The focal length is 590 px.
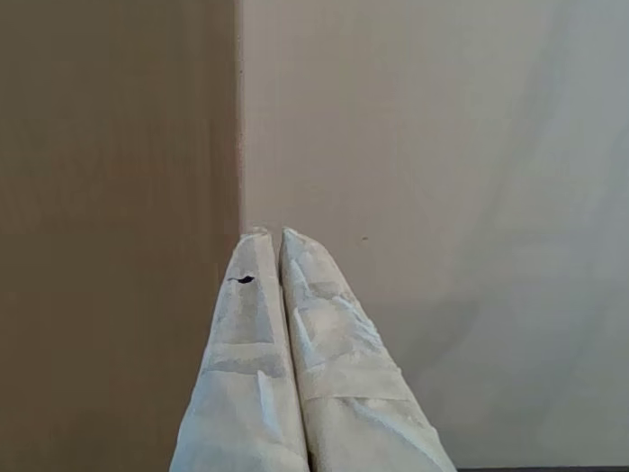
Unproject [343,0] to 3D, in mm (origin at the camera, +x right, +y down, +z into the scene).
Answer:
(15, -141, 372)

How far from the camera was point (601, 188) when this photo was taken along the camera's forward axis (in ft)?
1.630

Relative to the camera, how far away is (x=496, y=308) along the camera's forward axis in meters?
0.577

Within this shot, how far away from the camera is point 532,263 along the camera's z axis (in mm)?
542

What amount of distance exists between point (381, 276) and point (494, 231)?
0.322 ft

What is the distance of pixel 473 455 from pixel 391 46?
559mm

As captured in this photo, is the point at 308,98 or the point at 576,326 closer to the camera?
the point at 308,98

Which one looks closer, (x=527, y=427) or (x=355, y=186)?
(x=355, y=186)

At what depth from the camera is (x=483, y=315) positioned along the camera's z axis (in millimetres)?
580

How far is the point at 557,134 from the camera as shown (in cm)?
45.8

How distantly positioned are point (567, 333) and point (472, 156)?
0.254 m

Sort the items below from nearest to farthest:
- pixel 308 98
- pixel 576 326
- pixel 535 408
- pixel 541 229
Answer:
pixel 308 98 < pixel 541 229 < pixel 576 326 < pixel 535 408

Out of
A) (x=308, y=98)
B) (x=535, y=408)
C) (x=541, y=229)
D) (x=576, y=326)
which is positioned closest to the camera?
(x=308, y=98)

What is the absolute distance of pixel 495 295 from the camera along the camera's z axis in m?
0.565

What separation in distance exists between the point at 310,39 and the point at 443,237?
0.679ft

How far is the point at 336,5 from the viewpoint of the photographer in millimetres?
373

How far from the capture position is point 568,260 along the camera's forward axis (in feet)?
1.791

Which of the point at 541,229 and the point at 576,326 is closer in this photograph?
the point at 541,229

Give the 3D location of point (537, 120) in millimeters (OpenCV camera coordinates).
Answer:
(154, -80, 448)

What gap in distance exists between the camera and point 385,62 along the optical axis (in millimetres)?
402

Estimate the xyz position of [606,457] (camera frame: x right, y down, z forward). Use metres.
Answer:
(0.369, 0.285, 0.795)

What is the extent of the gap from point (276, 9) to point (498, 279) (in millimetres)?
314

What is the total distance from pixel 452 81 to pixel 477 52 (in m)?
0.023
